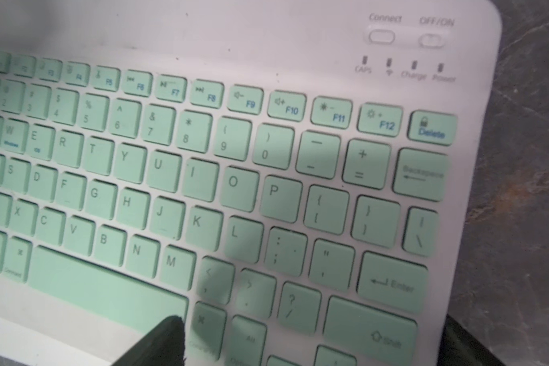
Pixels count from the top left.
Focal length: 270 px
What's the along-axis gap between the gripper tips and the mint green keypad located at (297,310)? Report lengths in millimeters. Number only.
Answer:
9
